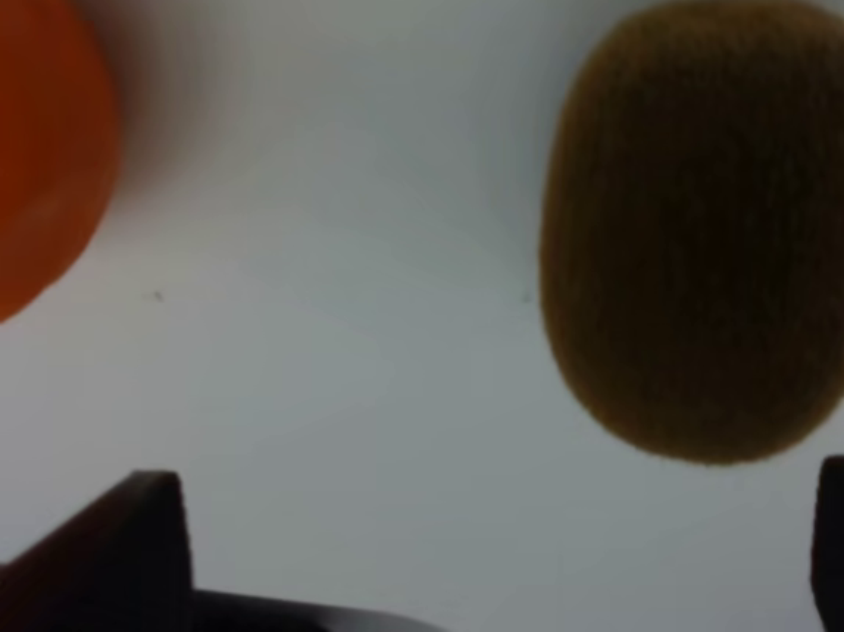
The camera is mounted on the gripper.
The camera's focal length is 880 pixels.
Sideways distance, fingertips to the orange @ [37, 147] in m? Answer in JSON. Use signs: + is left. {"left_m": 0.070}
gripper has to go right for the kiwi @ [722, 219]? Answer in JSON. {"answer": true}
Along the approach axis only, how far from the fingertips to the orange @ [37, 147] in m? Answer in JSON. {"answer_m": 0.036}
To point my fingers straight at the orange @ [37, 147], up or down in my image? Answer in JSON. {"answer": "up"}
